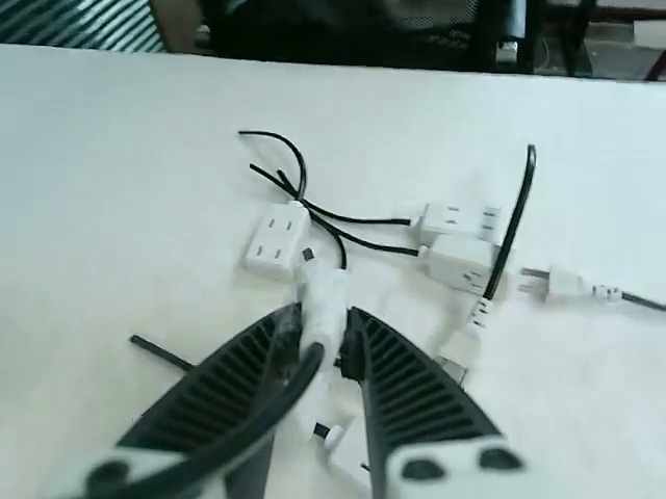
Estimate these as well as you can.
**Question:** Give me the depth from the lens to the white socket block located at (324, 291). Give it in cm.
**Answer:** 13.0 centimeters

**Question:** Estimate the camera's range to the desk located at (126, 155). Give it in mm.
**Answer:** 399 millimeters

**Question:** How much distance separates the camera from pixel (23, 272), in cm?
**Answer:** 32.4 centimeters

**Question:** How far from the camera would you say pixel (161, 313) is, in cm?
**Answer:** 29.0 centimeters

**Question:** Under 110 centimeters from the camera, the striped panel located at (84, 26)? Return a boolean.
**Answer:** true

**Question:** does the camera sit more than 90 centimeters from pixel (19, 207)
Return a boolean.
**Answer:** false

